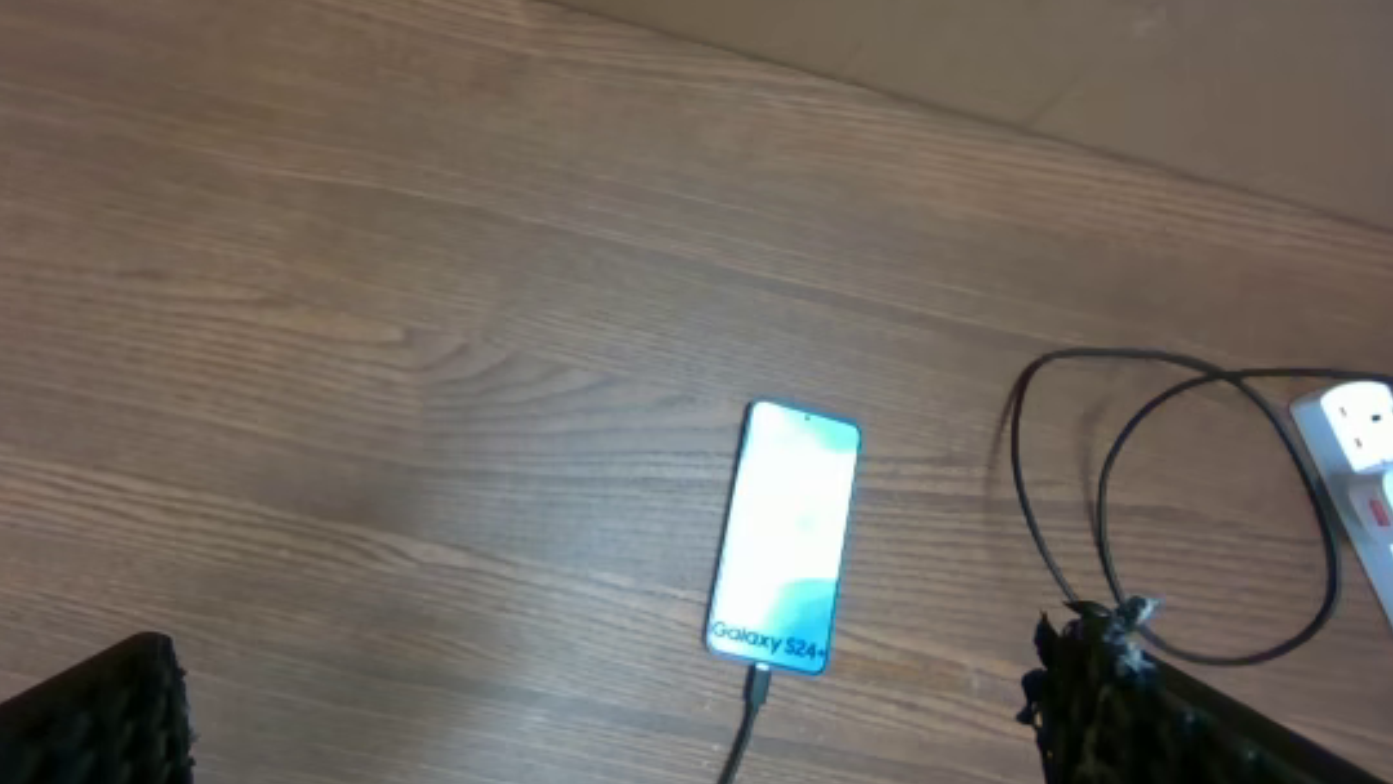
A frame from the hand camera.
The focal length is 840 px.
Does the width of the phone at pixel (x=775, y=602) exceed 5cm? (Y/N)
Y.
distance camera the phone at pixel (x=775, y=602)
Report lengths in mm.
Roughly 504mm.
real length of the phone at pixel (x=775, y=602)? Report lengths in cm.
Roughly 15.5cm.
